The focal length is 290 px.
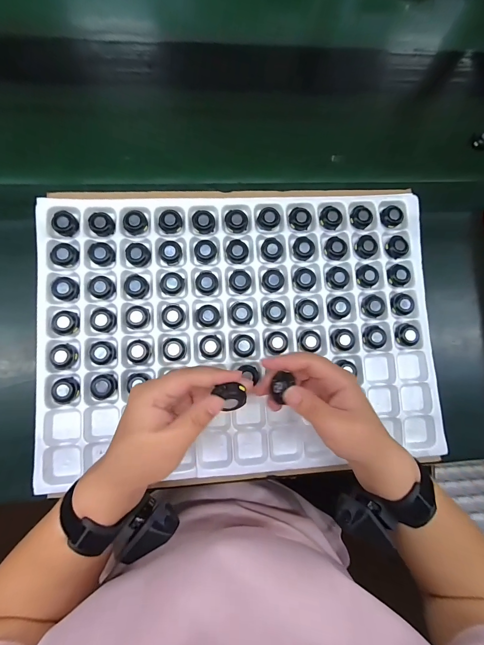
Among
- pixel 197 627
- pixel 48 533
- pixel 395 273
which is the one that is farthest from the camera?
pixel 395 273

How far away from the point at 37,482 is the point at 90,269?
0.255 m

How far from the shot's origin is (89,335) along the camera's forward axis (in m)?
0.365

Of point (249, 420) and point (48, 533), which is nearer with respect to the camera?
point (48, 533)

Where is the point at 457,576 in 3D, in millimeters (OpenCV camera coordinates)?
(220, 259, 299)

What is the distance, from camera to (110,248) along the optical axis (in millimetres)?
376

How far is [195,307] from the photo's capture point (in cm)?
38.0

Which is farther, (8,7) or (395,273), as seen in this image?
(8,7)

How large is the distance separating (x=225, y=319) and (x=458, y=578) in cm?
36.7

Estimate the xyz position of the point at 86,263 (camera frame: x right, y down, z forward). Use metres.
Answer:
(-0.197, -0.075, 0.373)

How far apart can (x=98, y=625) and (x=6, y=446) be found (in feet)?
1.307

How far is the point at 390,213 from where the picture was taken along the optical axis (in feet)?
1.348

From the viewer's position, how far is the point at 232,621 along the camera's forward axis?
0.720 feet

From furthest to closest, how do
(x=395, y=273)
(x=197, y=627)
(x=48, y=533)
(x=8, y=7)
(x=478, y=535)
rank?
1. (x=8, y=7)
2. (x=395, y=273)
3. (x=478, y=535)
4. (x=48, y=533)
5. (x=197, y=627)

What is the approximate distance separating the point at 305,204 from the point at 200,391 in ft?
0.952

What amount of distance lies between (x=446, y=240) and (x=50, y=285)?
59.2 cm

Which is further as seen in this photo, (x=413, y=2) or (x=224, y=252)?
(x=413, y=2)

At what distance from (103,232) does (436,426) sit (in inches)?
19.83

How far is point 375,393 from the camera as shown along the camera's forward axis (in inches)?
15.73

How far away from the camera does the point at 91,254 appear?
373 mm

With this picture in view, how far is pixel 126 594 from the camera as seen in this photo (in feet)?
0.756

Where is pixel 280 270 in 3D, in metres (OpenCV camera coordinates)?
(0.052, -0.070, 0.393)

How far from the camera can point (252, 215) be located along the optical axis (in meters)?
0.396
